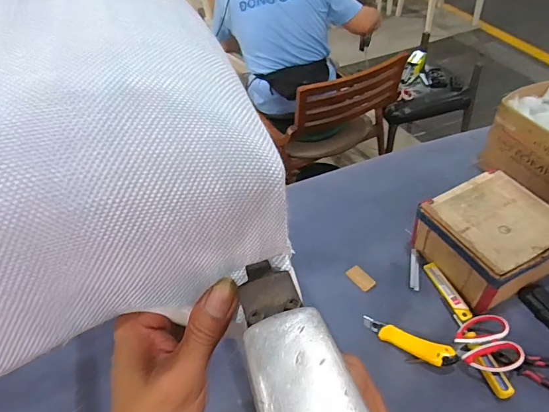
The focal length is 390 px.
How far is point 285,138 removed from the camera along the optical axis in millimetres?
1476

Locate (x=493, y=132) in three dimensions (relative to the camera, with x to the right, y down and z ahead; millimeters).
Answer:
(543, -184, 943)

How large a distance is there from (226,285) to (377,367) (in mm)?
601

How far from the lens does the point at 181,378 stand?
21.9cm

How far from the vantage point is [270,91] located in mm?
1610

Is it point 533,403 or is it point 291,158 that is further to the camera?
point 291,158

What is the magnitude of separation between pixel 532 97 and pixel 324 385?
3.359ft

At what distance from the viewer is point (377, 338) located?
2.405ft

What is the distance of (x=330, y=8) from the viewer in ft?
4.964

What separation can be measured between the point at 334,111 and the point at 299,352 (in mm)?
1400

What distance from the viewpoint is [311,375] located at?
15.7cm

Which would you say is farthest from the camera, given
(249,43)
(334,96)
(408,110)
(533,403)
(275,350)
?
(408,110)

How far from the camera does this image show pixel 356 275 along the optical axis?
83.3cm

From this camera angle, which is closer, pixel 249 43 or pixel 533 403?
pixel 533 403

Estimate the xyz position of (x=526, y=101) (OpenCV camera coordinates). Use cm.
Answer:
(61.0, -25.4, 91.6)

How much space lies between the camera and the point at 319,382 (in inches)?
6.11

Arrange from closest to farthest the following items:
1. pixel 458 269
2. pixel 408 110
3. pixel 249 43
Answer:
pixel 458 269, pixel 249 43, pixel 408 110

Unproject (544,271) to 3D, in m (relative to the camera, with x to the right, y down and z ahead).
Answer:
(0.552, 0.133, 0.770)

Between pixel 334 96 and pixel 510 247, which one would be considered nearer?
pixel 510 247

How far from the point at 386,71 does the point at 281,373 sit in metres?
1.493

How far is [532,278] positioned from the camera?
0.760 meters

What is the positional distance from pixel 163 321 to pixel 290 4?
1507mm

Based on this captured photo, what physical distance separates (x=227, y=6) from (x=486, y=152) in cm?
114.8
